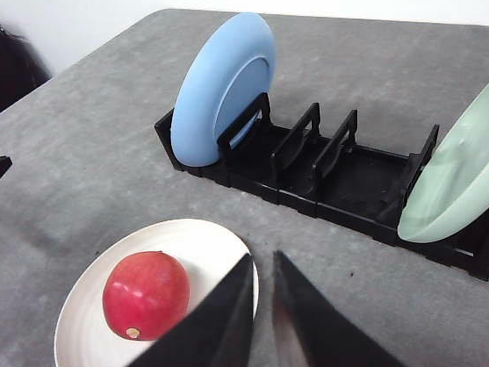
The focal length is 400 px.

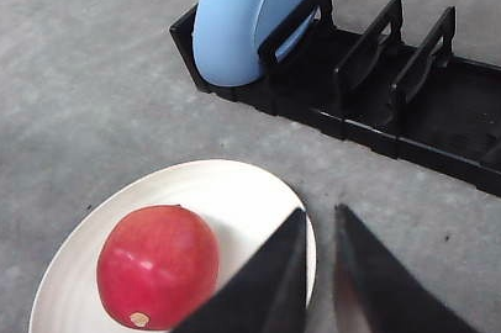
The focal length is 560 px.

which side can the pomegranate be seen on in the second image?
left

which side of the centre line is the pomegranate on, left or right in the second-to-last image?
left

